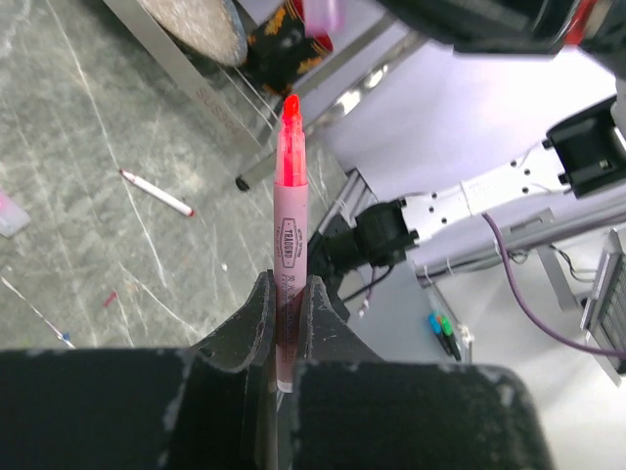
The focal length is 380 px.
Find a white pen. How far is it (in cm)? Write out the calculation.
Location: (135, 180)
Edge pixels: (119, 170), (193, 214)
Span in pixels = √((193 − 119)² + (214 − 170)²) = 86 px
Real span ≈ 8.5 cm
Depth = focal length × real span / span in pixels = 380 × 8.5 / 86 = 37.6 cm
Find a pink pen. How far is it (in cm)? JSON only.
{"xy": [290, 186], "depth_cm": 11.5}
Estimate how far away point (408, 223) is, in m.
0.509
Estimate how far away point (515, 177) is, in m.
0.457
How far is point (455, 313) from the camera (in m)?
1.025
